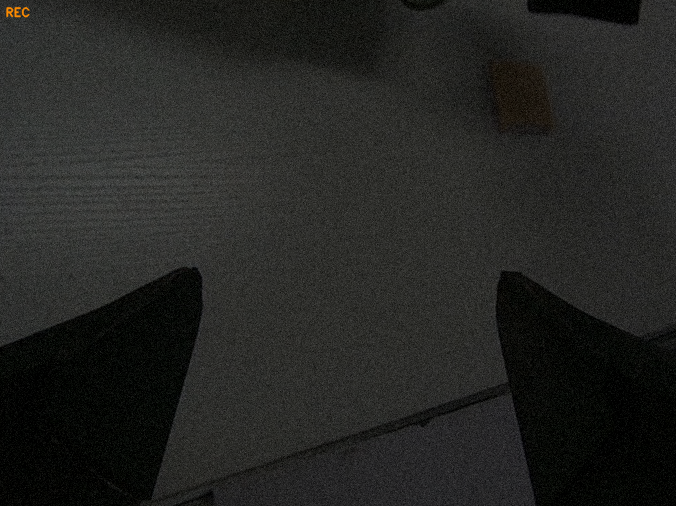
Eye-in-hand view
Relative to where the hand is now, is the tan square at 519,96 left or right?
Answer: right
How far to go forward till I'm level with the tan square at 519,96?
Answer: roughly 0.333 m
